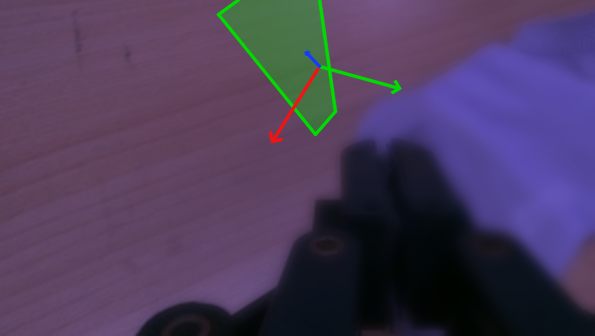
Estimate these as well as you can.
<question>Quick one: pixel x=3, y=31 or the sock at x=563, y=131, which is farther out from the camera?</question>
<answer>Pixel x=3, y=31</answer>
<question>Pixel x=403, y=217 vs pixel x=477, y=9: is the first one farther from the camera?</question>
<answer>No</answer>
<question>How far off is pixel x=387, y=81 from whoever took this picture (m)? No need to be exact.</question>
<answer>0.20 meters</answer>
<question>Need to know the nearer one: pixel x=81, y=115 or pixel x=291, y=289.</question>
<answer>Pixel x=291, y=289</answer>
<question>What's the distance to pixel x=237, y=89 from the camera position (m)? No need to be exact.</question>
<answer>0.20 meters</answer>
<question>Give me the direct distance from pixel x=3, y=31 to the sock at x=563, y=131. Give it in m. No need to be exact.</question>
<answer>0.26 meters</answer>
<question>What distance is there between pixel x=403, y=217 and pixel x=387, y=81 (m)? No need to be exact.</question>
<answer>0.13 meters</answer>
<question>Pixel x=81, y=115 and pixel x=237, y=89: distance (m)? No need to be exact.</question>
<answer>0.07 meters</answer>
